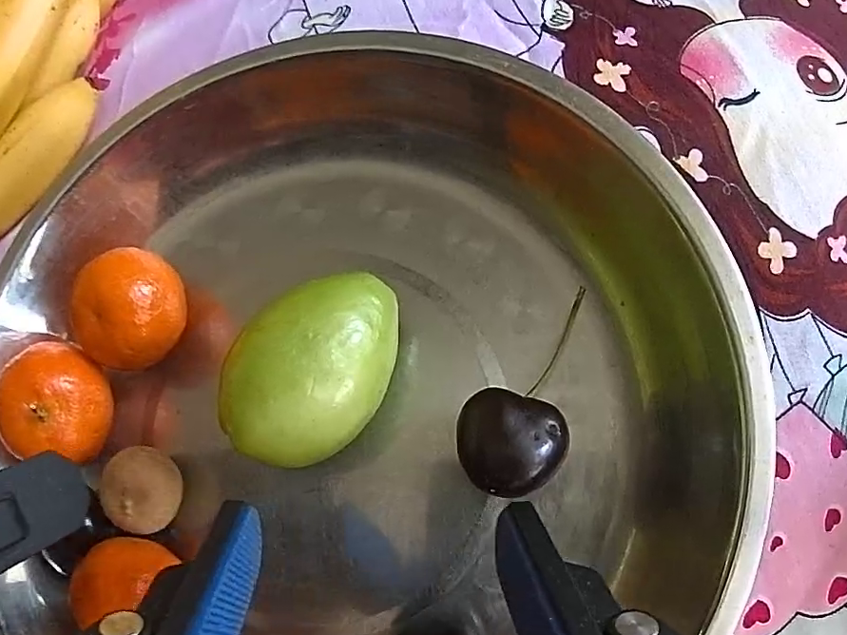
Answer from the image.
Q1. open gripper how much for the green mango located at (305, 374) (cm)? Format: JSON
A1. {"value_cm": 3.7}

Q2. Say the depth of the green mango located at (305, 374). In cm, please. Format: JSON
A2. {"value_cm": 13.1}

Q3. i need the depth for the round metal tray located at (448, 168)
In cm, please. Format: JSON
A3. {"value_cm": 16.8}

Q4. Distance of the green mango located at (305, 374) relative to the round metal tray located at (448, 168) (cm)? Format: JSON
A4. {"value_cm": 8.0}

